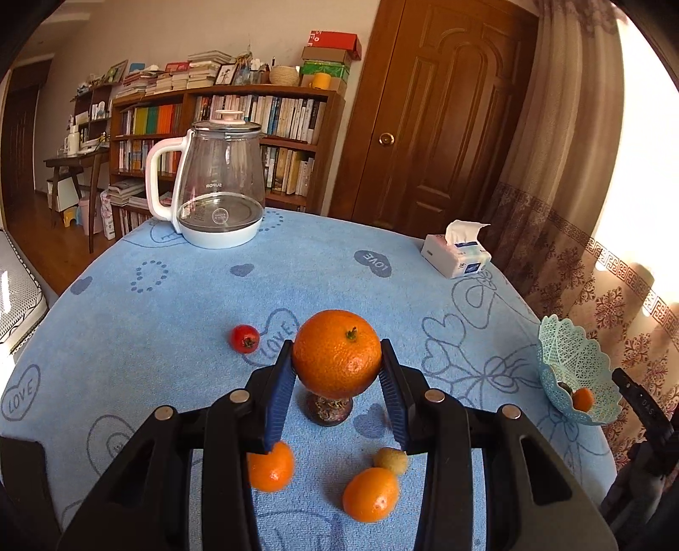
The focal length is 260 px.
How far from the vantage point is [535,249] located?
0.82 m

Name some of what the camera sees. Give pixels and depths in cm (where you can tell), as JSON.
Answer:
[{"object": "worktop", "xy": [331, 262], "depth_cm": 40.9}, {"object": "basket", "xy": [568, 360]}, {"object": "large orange", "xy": [337, 354], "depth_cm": 9.5}]

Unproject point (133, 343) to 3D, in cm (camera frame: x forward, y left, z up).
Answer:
(19.9, 20.5, -6.5)

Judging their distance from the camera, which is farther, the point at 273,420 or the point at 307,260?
the point at 307,260

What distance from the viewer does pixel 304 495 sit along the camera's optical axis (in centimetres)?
14.2

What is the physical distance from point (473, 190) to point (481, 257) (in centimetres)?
94.4

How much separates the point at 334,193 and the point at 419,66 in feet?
2.79

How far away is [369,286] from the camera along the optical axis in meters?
0.38

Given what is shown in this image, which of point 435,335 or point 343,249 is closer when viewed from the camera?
point 435,335

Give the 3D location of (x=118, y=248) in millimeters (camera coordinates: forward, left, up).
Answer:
(293, 334, 48)

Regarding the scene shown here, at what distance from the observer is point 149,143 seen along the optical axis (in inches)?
46.46

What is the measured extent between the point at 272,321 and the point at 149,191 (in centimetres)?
28.3

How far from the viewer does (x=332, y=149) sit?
1210 mm

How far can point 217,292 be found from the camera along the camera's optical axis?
0.964ft

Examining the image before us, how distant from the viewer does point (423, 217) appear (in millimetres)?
1322

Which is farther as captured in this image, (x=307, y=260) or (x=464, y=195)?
(x=464, y=195)

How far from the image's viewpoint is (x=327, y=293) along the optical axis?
0.34m

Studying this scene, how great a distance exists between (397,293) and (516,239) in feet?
2.70
